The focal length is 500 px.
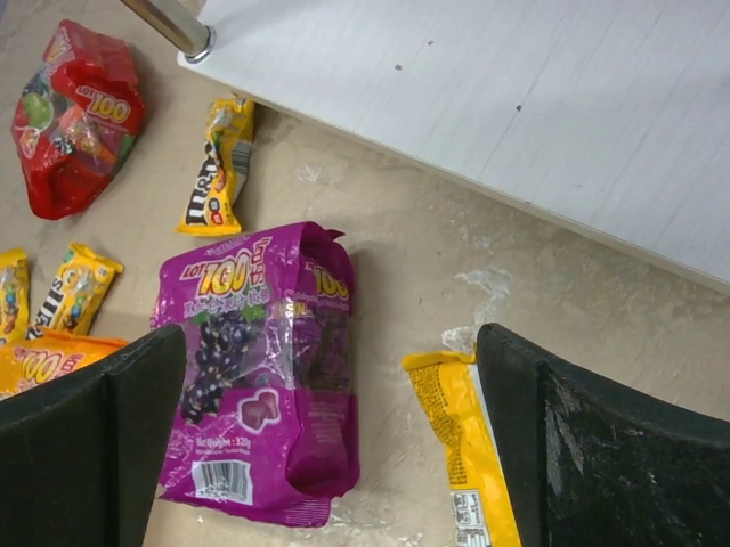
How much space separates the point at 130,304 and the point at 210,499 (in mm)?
208

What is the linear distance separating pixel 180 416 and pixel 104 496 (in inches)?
8.51

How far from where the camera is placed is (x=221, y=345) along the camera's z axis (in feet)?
0.964

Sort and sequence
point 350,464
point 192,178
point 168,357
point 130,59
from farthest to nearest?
point 130,59
point 192,178
point 350,464
point 168,357

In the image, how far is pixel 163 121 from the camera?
463mm

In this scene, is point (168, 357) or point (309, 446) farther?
point (309, 446)

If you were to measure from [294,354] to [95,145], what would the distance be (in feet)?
1.048

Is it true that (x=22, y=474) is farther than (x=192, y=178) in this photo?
No

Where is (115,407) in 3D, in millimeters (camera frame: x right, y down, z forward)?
(-51, 28, 98)

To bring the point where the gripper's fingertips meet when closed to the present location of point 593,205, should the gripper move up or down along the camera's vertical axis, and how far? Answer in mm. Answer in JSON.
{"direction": "up", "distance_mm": 46}

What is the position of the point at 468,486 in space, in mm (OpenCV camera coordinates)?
(51, 106, 247)

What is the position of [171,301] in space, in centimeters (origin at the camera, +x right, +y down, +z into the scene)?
(-13.0, 1.9, 32.4)

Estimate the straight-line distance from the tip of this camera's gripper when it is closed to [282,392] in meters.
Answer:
0.130

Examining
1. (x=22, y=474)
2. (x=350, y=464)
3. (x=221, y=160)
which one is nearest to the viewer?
(x=22, y=474)

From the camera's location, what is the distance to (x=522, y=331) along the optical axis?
276 millimetres

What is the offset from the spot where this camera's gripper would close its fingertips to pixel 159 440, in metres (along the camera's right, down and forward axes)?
(-0.042, 0.025, -0.027)

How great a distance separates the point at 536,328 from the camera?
0.896 ft

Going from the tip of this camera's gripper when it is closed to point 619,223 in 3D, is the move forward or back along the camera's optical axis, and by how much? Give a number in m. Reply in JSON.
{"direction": "forward", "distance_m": 0.057}

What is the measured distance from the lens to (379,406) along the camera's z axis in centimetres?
30.2

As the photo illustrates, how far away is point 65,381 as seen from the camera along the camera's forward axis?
0.095 m

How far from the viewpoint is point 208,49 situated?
352 mm

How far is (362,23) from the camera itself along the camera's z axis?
0.294m

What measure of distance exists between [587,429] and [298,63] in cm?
28.5

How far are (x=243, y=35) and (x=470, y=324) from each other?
247 millimetres

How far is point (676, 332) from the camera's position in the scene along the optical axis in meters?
0.245

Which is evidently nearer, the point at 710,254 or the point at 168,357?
the point at 168,357
